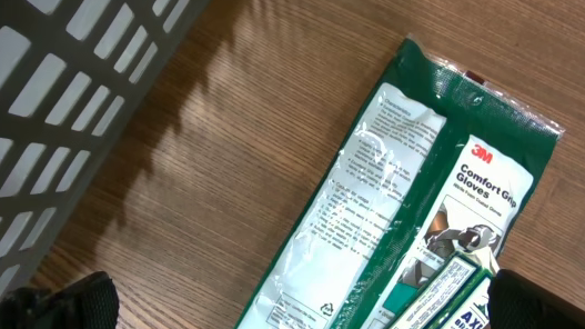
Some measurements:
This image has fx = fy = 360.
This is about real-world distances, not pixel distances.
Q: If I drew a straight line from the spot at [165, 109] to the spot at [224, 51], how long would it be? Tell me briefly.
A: ~6.0 centimetres
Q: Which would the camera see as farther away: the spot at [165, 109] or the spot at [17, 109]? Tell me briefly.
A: My answer is the spot at [165, 109].
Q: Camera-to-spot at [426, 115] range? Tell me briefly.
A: Approximately 24.6 centimetres.
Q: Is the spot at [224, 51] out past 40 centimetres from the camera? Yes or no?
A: No.
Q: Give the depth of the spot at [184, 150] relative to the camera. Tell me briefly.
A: The depth is 25.9 centimetres.
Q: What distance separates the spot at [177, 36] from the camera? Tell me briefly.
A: Maybe 24.0 centimetres.
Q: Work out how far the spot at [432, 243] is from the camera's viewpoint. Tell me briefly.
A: About 23.1 centimetres from the camera.
